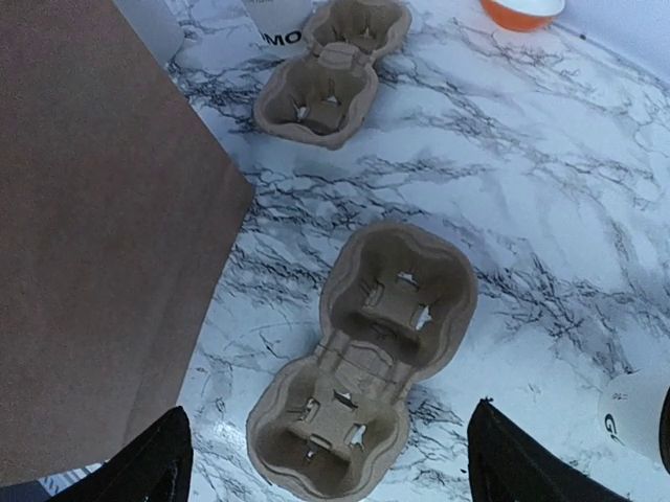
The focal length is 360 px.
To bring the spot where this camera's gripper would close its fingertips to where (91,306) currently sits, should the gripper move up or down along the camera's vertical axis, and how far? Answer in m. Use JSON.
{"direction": "up", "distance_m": 0.020}

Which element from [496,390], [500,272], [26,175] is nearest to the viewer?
[26,175]

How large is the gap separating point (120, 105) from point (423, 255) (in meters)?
0.216

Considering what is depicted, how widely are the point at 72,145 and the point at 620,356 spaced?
420 mm

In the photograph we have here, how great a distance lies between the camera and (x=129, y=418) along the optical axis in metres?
0.216

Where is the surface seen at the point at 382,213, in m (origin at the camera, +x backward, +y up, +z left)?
(-0.313, 0.030, -0.049)

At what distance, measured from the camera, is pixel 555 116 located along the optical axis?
0.316 metres

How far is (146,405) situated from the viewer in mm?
238

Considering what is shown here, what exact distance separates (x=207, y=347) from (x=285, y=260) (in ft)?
0.343

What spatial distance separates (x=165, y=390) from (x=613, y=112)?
21.50 inches

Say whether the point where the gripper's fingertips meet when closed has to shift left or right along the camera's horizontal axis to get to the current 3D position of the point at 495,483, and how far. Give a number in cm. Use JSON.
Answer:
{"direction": "right", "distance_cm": 4.4}

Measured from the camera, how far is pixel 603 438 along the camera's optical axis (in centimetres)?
22.3

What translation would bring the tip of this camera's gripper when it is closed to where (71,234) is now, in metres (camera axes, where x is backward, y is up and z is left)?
(-0.049, 0.058, 0.122)

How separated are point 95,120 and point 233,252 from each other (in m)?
0.198

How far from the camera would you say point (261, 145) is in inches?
13.89

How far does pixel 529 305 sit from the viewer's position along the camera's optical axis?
270mm

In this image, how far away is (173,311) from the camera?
0.252 m

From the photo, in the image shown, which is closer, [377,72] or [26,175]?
[26,175]

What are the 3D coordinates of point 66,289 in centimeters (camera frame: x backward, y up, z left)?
(-14.5, -2.0, 12.8)

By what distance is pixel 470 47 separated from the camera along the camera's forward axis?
14.01 inches

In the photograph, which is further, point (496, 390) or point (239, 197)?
point (239, 197)

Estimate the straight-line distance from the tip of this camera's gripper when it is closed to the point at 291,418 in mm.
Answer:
188

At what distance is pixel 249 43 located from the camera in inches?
15.94

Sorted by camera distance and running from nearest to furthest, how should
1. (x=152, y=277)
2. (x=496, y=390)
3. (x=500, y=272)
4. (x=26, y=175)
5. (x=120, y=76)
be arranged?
(x=26, y=175) < (x=120, y=76) < (x=152, y=277) < (x=496, y=390) < (x=500, y=272)

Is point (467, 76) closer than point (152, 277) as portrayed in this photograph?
No

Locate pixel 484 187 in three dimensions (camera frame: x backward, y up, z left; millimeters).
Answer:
(-306, 55, -144)

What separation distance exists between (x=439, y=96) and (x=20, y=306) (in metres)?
0.383
